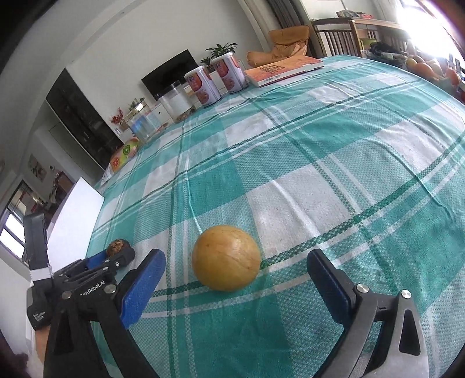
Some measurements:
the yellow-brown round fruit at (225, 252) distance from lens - 4.1 in
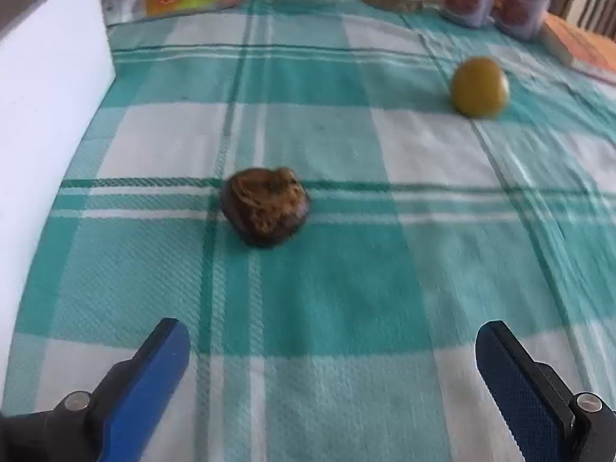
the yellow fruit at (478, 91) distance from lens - 9.9 in
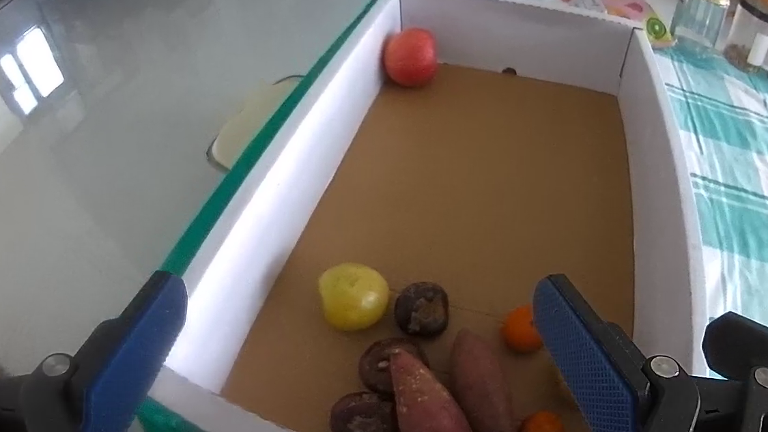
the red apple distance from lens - 17.7 in
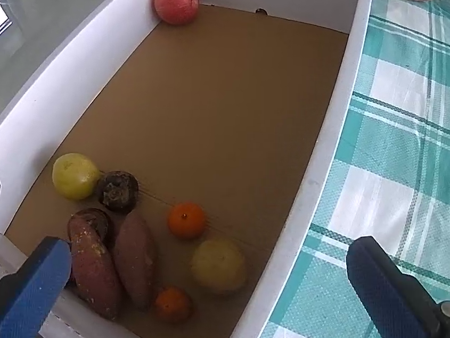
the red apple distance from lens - 16.8 in
